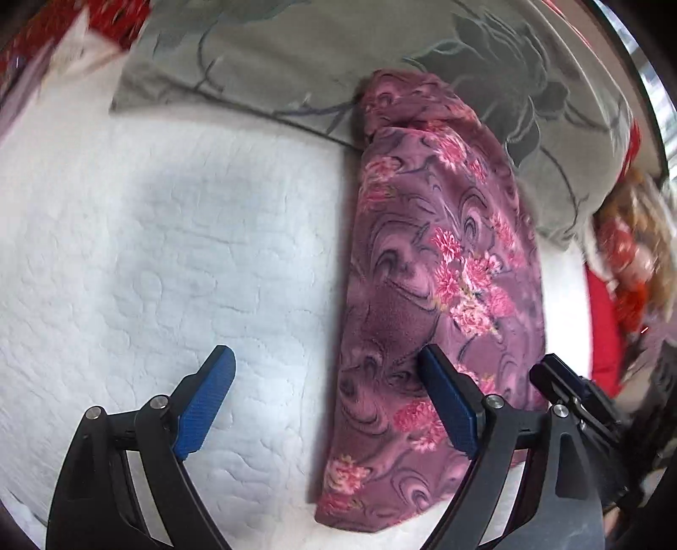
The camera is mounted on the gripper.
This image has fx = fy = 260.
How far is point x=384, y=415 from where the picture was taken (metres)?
0.099
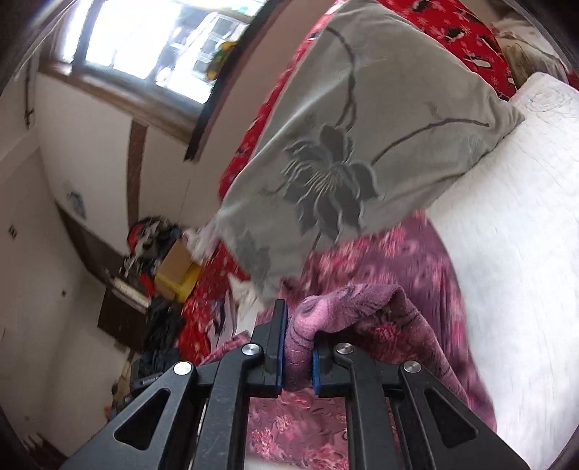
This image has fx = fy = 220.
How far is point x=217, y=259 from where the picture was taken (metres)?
0.845
